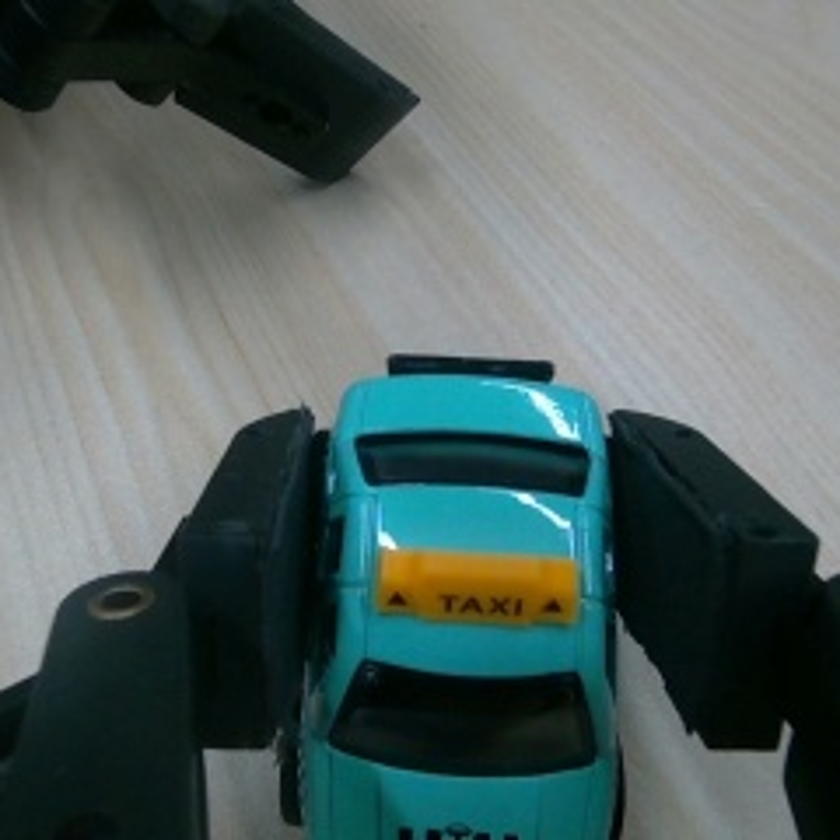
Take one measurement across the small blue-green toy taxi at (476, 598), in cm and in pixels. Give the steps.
Actual size ≈ 2.7 cm
Edge pixels: (320, 598), (610, 598)
Apparent size = 610 - 320 = 290 px
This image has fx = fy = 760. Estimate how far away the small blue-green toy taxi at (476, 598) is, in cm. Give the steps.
Distance from the camera = focal length · actual size / apparent size = 760 · 2.7 / 290 = 7.1 cm
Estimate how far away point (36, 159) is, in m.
0.161
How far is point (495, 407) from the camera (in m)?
0.082
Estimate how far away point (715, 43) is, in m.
0.177
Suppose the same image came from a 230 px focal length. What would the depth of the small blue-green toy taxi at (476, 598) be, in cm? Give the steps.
Distance from the camera = focal length · actual size / apparent size = 230 · 2.7 / 290 = 2.1 cm
